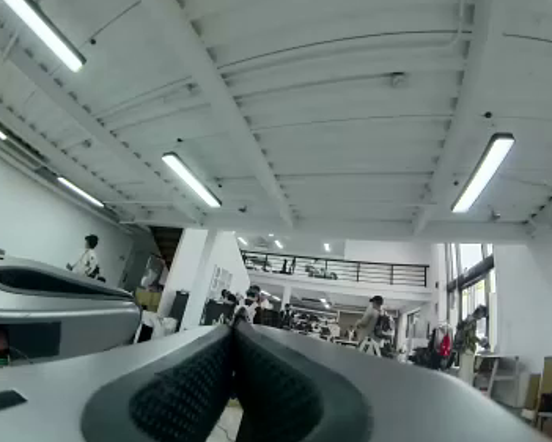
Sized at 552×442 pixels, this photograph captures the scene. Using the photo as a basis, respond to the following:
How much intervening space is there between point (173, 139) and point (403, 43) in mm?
2565

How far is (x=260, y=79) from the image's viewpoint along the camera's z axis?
1.792 metres

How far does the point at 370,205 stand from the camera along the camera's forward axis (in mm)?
3416

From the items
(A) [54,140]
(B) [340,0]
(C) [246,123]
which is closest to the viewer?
(B) [340,0]

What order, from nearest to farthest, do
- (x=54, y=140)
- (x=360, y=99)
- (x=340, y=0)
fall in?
(x=340, y=0), (x=360, y=99), (x=54, y=140)

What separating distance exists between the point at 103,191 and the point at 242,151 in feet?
11.534

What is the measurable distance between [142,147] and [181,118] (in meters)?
1.018

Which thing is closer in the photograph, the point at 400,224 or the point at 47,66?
the point at 47,66

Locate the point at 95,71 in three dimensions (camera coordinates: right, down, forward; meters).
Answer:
(-1.799, -1.534, 1.711)

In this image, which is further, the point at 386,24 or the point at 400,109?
the point at 400,109

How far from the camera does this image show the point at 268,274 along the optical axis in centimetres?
604.5

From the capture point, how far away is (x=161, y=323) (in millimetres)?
4006

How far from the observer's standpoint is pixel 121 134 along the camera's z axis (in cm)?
266.1

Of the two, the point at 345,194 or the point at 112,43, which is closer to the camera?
the point at 112,43

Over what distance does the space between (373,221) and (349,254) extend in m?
2.187

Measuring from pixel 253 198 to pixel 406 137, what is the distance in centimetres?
237.2

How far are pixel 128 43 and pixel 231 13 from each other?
3.257 feet

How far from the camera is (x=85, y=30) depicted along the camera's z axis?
128.8cm

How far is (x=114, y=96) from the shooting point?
203.7 centimetres

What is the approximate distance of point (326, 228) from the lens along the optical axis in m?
4.094

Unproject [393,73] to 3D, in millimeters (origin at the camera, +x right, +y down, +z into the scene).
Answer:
(936, -1091, 1571)

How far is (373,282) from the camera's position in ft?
18.788

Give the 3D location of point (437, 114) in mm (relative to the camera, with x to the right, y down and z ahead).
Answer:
(1452, -895, 1826)
